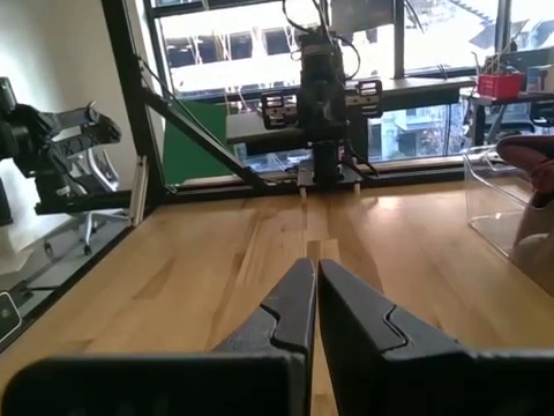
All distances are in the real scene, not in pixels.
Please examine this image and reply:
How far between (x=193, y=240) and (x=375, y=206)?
1.054 ft

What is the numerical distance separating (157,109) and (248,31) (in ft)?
9.759

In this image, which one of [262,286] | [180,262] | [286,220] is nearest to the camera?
[262,286]

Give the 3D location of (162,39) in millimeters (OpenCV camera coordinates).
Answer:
(-1069, -1566, 3507)

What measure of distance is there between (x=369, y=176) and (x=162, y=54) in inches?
132.43

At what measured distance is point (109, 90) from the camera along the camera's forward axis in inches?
137.52

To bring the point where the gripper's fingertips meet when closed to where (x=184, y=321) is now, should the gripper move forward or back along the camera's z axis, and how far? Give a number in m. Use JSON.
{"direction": "forward", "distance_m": 0.301}

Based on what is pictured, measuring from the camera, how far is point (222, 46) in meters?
3.453

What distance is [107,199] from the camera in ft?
2.814

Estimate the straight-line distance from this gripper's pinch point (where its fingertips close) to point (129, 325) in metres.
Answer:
0.373

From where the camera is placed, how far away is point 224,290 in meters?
0.463

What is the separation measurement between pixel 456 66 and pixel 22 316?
10.904ft

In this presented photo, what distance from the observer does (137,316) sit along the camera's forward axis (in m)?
0.434

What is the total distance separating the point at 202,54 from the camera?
350.0cm

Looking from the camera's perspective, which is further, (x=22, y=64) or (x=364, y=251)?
(x=22, y=64)

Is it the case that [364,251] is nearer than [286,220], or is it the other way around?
[364,251]

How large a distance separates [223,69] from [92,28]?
1.174m

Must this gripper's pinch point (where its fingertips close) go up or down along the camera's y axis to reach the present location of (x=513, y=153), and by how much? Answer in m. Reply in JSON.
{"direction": "up", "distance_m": 0.073}

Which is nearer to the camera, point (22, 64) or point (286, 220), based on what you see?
point (286, 220)

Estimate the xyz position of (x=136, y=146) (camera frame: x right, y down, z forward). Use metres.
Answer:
(-0.288, -0.127, 0.777)

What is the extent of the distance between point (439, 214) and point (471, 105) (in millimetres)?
2347

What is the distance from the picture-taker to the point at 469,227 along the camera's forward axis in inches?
21.52

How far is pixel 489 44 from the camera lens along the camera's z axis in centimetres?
290.0

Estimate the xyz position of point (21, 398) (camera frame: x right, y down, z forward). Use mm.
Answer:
(-24, 18, 36)

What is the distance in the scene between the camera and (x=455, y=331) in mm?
347

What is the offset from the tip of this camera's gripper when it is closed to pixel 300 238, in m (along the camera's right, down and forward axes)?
(0.024, 0.028, 0.470)

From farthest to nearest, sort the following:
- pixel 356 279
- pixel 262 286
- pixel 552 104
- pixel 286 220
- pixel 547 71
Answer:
pixel 552 104, pixel 547 71, pixel 286 220, pixel 262 286, pixel 356 279
